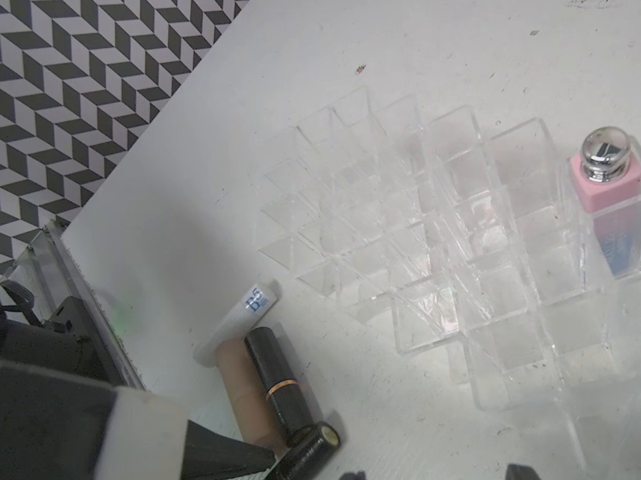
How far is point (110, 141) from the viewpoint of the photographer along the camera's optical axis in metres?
0.62

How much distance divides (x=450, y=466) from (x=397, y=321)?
0.08 m

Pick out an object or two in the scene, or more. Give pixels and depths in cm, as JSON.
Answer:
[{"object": "white tube", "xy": [242, 311], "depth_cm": 28.4}, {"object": "blue-pink lipstick", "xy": [612, 198], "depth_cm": 11.7}, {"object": "beige tube", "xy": [238, 396], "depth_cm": 24.0}]

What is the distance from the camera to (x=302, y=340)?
252 millimetres

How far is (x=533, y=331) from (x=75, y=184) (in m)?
0.63

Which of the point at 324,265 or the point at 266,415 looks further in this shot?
the point at 324,265

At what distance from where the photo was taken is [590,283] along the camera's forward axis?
157 millimetres

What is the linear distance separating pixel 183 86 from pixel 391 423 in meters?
0.52

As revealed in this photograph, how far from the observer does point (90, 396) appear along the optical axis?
0.10 m

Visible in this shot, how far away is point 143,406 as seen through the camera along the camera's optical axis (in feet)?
0.36

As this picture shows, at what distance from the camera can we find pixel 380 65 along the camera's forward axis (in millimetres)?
347

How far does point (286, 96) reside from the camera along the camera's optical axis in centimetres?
41.4

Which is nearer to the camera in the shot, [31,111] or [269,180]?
[269,180]

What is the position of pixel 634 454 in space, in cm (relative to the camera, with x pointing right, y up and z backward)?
(12.8, -8.3, -11.8)

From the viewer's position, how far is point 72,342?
0.37 metres

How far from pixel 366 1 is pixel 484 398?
0.40 metres

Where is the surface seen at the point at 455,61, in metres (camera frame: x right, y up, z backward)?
(0.112, 0.136, -0.293)
